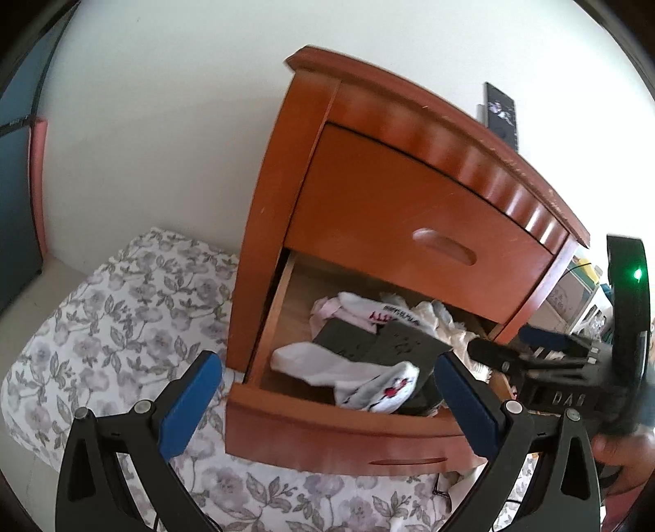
Give me the range from the camera to the glossy reddish wooden nightstand located at 368,197. Give it in centimetres.

I'd say 25.1 centimeters.

Tell me the distance between the camera and the point at 402,205. Give it in centimetres.

25.3 centimeters or so.

the depth at the point at 212,407 in centimetres?

The point at 212,407 sits about 35.0 centimeters away.

how far apart the point at 392,222 and the glossy reddish wooden nightstand located at 368,197
Give it in centimetres.

The distance is about 3.9 centimeters.

